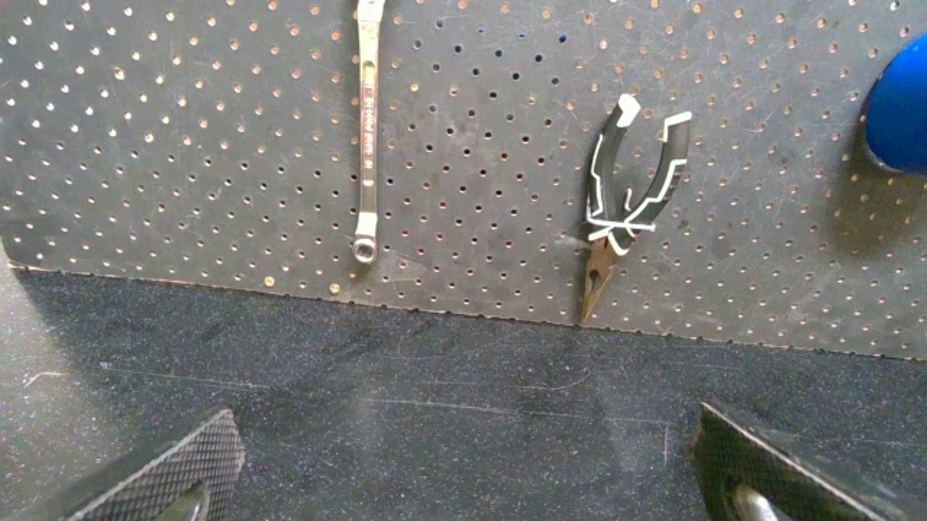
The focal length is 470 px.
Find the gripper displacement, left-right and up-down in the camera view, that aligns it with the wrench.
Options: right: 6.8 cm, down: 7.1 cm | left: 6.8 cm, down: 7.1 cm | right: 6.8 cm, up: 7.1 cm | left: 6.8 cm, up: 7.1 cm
left: 6.8 cm, up: 7.1 cm
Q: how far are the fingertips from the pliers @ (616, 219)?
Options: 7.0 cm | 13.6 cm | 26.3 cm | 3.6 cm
26.3 cm
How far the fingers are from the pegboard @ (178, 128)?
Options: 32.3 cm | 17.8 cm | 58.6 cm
32.3 cm
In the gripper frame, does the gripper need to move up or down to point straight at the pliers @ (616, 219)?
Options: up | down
down
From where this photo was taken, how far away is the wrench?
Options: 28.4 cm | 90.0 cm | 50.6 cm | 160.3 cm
28.4 cm
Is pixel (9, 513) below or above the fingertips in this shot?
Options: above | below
below
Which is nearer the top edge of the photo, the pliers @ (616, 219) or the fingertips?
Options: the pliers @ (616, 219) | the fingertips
the pliers @ (616, 219)
